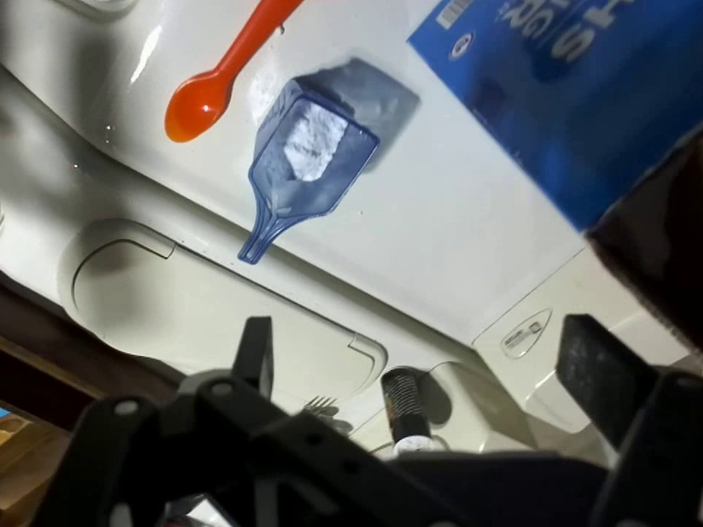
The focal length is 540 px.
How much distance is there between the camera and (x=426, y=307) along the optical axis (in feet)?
1.843

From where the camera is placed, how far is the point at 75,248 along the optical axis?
0.429 metres

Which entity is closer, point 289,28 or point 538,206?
point 289,28

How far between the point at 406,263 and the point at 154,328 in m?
0.243

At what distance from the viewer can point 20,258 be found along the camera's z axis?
437 mm

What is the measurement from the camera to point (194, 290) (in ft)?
1.549

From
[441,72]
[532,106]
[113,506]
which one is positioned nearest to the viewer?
[113,506]

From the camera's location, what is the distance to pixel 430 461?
0.097 m

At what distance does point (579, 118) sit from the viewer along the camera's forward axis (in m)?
0.224

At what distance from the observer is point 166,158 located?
404 mm

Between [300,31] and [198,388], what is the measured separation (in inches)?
12.24

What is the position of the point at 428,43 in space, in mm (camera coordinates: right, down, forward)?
(50, -143, 354)

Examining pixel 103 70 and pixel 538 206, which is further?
pixel 538 206

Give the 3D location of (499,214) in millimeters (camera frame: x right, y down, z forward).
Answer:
(132, -44, 493)

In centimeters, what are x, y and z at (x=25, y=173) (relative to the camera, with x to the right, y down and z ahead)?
(-25.0, -6.9, 39.9)

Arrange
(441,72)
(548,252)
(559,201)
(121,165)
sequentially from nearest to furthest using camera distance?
(559,201), (441,72), (121,165), (548,252)

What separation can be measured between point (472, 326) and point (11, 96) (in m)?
0.476

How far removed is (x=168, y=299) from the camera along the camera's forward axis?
47.1 centimetres

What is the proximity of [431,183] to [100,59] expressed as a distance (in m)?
0.269

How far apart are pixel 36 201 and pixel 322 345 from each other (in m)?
0.294

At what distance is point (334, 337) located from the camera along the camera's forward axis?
55.2cm

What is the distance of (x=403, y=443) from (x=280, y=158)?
330mm

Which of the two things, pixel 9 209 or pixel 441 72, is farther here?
pixel 9 209
